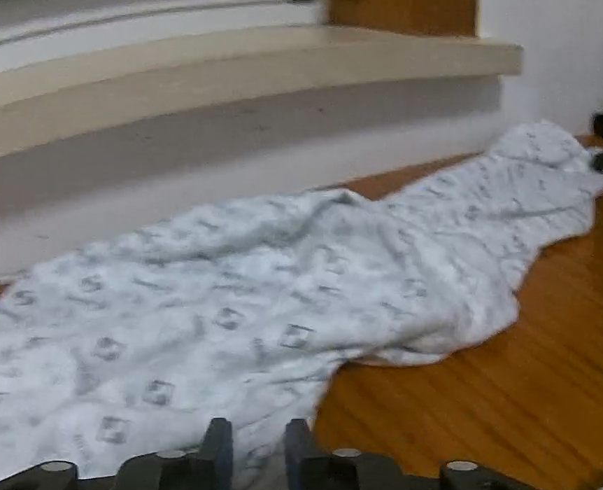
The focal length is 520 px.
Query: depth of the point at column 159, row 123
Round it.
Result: around 31 cm
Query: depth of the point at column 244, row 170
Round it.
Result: around 35 cm
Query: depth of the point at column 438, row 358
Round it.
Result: around 23 cm
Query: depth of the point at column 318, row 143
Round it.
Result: around 38 cm
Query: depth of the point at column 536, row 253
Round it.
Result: around 31 cm
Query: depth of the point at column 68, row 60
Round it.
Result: around 31 cm
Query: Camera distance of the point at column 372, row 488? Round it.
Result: around 9 cm
